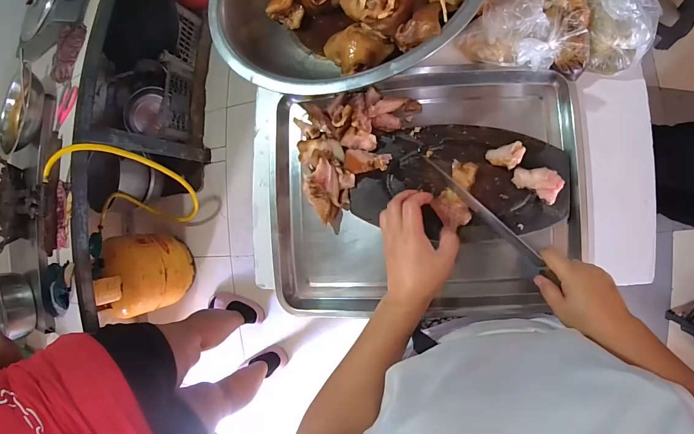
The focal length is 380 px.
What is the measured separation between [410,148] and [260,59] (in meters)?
0.268

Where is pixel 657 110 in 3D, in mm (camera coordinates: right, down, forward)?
(1120, -416, 988)

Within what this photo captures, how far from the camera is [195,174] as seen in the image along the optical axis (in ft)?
4.859

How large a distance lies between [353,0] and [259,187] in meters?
0.303

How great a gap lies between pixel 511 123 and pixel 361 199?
0.759 feet

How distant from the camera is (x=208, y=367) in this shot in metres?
1.180

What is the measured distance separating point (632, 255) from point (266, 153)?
1.831 ft

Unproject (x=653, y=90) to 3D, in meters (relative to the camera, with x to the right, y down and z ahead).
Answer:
(1.159, -0.517, 1.031)

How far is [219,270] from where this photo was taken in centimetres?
148.0

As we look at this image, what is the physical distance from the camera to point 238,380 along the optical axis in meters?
1.118

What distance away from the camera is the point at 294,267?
54.7 centimetres

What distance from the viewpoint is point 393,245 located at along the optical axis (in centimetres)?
42.6

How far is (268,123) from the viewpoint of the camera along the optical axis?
0.561 meters

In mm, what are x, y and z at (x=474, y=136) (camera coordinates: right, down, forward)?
(166, -107, 467)

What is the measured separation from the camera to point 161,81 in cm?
133.6

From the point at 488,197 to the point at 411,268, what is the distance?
149 mm

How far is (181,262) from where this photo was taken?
1415mm
